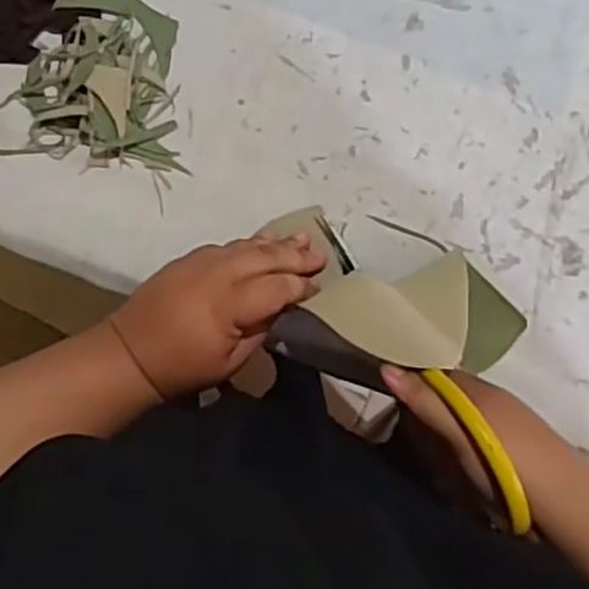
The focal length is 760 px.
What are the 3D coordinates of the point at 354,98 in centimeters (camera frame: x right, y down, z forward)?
(4.3, -13.9, 52.9)

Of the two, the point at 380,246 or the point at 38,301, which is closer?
the point at 380,246

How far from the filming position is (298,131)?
1.730 feet

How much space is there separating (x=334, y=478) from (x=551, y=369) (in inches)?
10.44

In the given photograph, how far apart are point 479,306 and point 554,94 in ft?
0.523

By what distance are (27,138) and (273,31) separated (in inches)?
7.46

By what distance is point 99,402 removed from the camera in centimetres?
45.0

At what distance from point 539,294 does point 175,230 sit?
0.254m

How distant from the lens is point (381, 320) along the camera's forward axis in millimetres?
506

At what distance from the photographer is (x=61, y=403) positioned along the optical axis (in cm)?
43.8

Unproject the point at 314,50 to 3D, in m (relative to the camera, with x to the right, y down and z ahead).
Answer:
(0.015, -0.173, 0.524)

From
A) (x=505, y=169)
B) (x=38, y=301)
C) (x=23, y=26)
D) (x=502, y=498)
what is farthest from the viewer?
(x=38, y=301)

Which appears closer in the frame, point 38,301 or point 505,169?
point 505,169

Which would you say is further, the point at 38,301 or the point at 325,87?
the point at 38,301

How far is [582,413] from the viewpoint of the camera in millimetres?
556

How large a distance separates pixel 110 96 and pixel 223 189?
100 mm

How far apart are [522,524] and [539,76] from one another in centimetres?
29.6

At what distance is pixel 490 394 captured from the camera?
47.7 centimetres

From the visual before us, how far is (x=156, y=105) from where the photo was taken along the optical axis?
514 millimetres

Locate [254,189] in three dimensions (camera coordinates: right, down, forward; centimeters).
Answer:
(-2.8, -7.4, 52.5)

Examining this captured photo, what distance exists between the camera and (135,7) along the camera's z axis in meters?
0.508

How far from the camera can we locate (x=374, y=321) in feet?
1.657

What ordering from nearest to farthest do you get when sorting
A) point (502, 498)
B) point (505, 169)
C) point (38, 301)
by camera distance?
point (502, 498) < point (505, 169) < point (38, 301)
